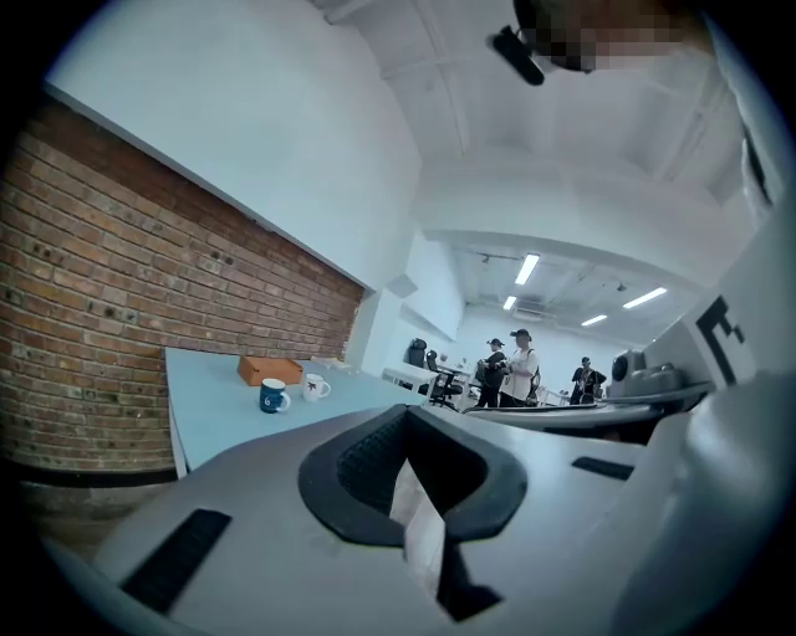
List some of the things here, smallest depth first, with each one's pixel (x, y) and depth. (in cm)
- blue mug: [273, 398]; 45.6 cm
- brown cardboard box: [253, 370]; 56.1 cm
- white mug: [312, 384]; 63.0 cm
- white desk: [416, 377]; 179.6 cm
- black office chair: [440, 395]; 286.2 cm
- black office chair: [416, 353]; 288.8 cm
- white desk: [462, 377]; 375.9 cm

